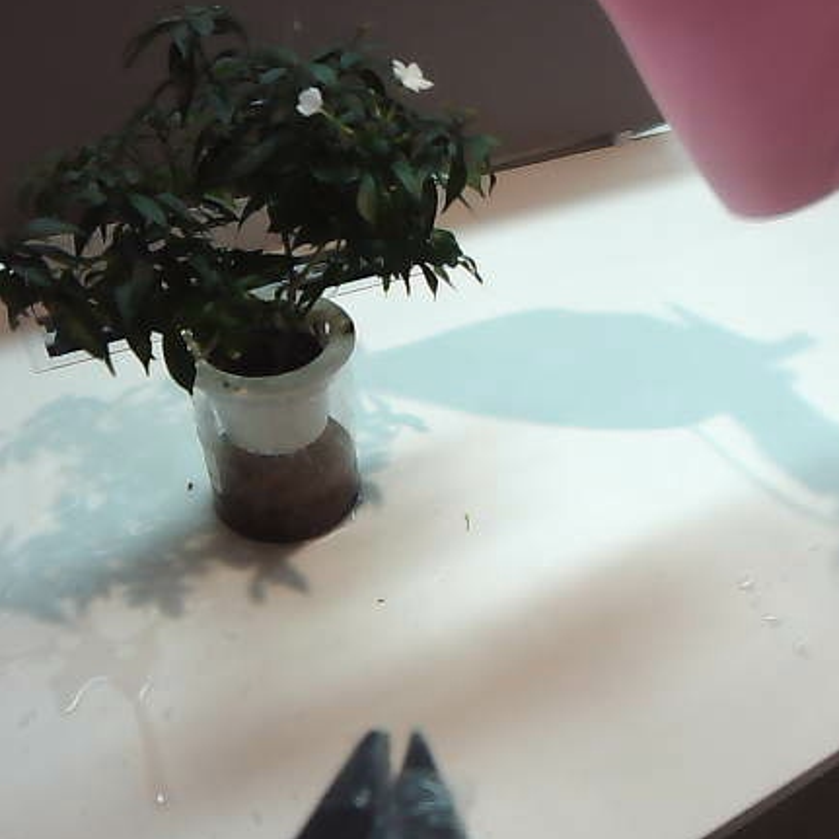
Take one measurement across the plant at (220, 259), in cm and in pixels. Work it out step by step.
Physical size ≈ 16.8 cm
Edges: (182, 386), (283, 50)
Size in pixels = √((283 - 182)² + (386 - 50)²) = 351 px
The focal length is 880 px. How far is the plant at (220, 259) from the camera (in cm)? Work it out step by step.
Distance = focal length × physical size / size in pixels = 880 × 16.8 / 351 = 42.1 cm
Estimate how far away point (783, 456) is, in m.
0.690
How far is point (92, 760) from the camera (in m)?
0.482
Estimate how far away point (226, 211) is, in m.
0.440
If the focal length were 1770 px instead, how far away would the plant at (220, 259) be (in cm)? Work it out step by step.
Distance = focal length × physical size / size in pixels = 1770 × 16.8 / 351 = 84.7 cm
